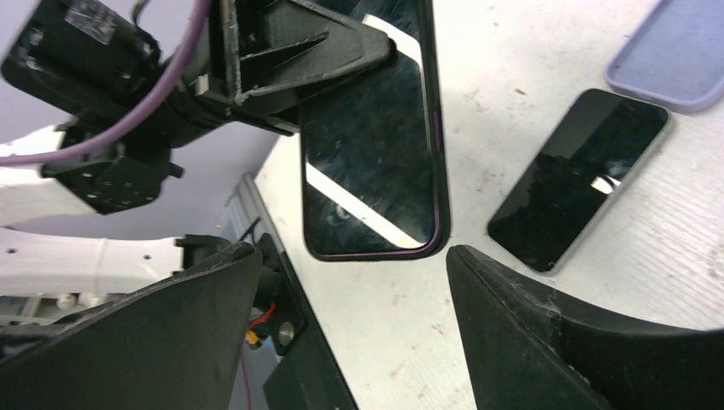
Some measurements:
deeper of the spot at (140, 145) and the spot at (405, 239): spot at (140, 145)
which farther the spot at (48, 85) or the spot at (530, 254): spot at (530, 254)
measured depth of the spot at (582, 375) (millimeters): 62
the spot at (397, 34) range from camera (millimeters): 165
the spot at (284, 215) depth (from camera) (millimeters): 607
